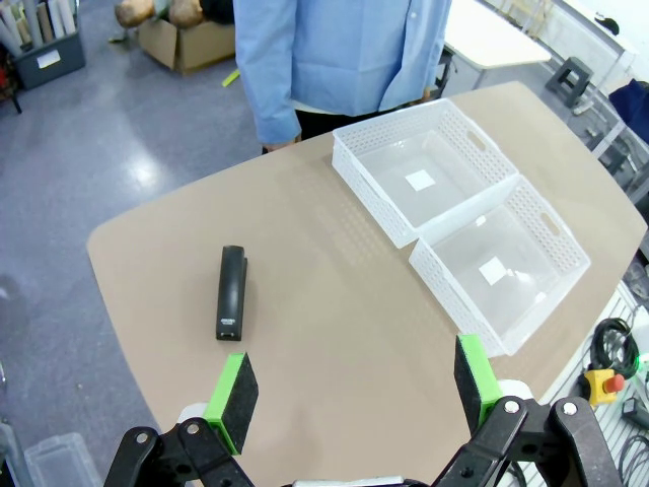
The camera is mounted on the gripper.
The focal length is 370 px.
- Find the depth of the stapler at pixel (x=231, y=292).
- Maybe 43.8 cm.
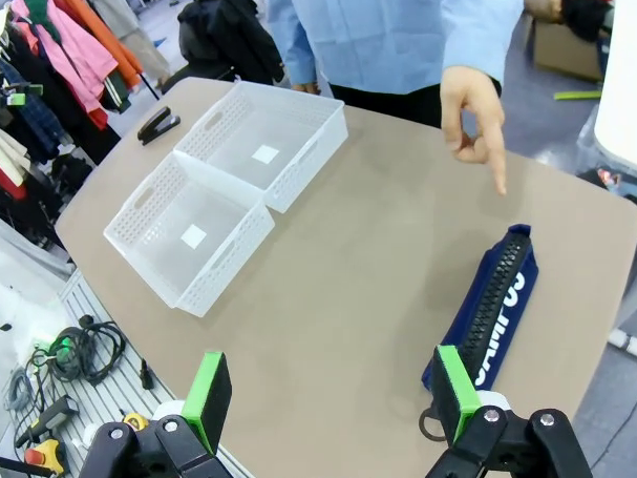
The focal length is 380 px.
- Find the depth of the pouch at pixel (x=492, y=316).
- Maybe 34.4 cm.
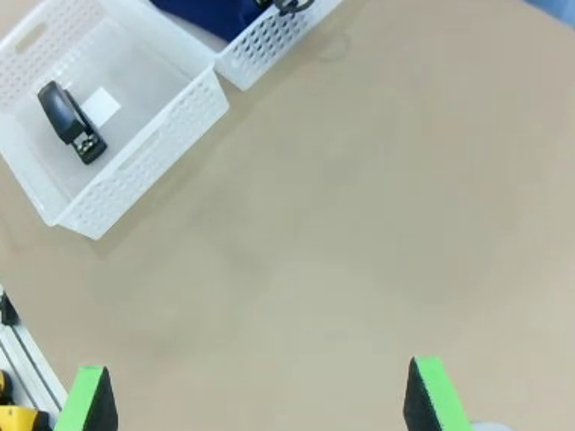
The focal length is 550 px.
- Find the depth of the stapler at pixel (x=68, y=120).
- Maybe 55.8 cm.
